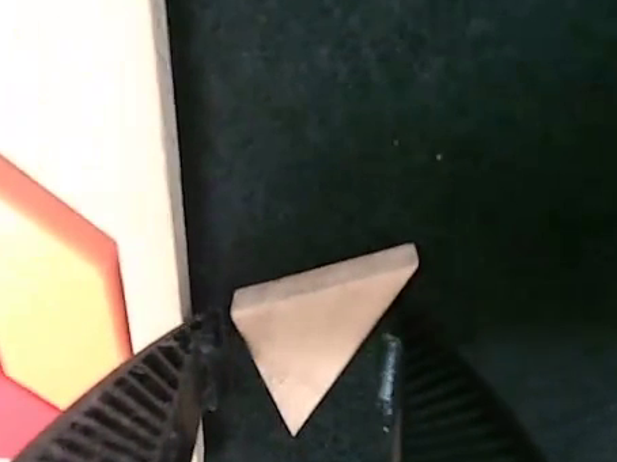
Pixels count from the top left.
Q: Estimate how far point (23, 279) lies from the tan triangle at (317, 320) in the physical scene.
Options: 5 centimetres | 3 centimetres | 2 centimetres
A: 5 centimetres
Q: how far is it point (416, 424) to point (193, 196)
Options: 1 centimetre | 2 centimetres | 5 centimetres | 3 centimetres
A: 5 centimetres
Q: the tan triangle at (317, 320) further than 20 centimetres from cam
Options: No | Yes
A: No
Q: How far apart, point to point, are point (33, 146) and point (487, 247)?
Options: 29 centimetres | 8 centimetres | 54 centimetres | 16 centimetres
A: 8 centimetres
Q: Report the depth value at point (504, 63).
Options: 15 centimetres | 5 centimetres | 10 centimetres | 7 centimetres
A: 10 centimetres
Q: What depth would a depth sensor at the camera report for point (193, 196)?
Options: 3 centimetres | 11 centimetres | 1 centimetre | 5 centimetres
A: 11 centimetres
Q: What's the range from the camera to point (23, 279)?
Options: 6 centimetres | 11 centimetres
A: 11 centimetres
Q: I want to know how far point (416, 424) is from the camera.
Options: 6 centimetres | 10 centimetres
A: 10 centimetres
